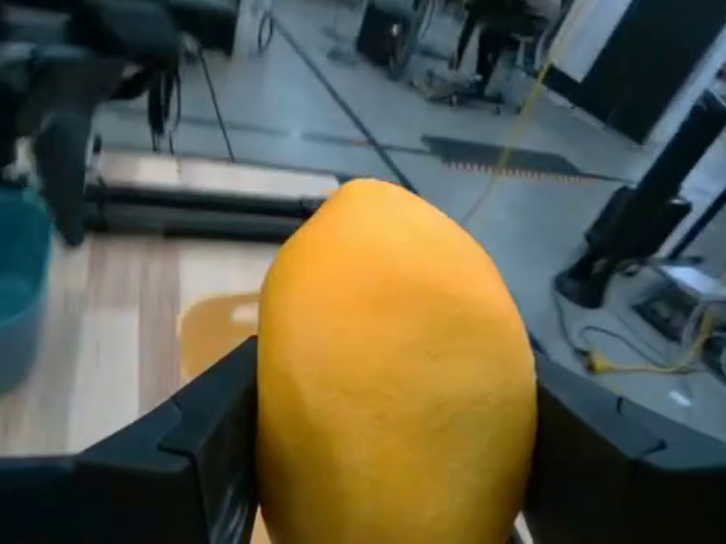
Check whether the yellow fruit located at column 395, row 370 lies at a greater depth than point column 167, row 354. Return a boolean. false
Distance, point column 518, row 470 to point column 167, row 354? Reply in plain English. I'd say 36 cm.
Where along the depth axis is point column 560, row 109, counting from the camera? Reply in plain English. It's 564 cm away.
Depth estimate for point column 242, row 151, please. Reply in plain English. Estimated at 256 cm.
